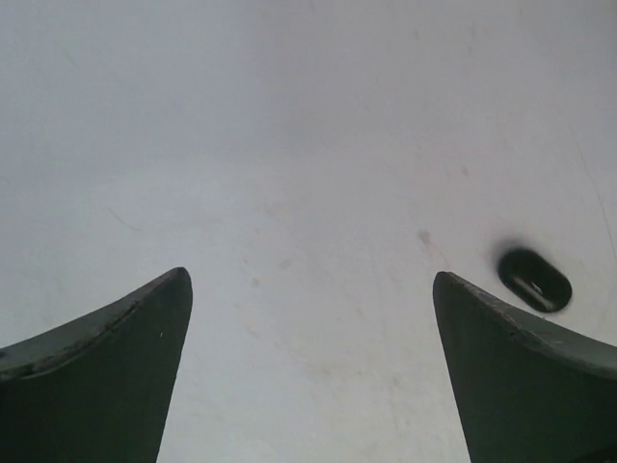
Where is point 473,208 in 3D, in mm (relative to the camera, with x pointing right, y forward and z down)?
(148, 366, -20)

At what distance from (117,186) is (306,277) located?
0.18m

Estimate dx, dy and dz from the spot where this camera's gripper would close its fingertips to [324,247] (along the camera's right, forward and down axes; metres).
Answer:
(0.013, 0.211, -0.004)

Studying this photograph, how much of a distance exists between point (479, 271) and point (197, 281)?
246 mm

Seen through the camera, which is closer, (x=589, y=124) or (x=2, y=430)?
(x=2, y=430)

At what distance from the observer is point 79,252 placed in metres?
0.36

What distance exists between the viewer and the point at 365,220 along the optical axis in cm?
36.3

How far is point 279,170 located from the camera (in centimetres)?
36.6

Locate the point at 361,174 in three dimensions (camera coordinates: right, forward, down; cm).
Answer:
(4.7, 36.8, -5.1)

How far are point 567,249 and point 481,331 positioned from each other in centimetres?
33.5

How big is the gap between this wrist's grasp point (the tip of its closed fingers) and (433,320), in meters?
0.05

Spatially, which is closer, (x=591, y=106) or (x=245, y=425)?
(x=245, y=425)

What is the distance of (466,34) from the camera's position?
15.07 inches

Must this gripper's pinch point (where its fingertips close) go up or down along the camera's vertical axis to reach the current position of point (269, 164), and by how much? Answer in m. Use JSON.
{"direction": "up", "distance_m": 0.077}

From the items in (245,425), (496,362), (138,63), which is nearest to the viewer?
(496,362)

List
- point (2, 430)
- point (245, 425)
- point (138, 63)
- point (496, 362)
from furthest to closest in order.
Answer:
point (138, 63) > point (245, 425) > point (496, 362) > point (2, 430)

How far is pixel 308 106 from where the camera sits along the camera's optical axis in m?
0.37

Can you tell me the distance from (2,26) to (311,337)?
39.1 cm

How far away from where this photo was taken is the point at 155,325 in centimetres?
9.7

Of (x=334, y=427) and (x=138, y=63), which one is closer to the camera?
(x=334, y=427)

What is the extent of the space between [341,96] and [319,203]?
0.326 ft

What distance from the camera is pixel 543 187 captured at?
0.37 m

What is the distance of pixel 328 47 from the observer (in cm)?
37.9

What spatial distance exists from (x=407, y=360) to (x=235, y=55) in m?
0.31

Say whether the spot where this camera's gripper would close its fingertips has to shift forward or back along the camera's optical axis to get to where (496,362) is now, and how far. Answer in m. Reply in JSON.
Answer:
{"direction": "back", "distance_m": 0.072}

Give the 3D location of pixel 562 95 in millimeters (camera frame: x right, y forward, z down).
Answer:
(237, 379, -127)

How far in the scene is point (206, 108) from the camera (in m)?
0.37
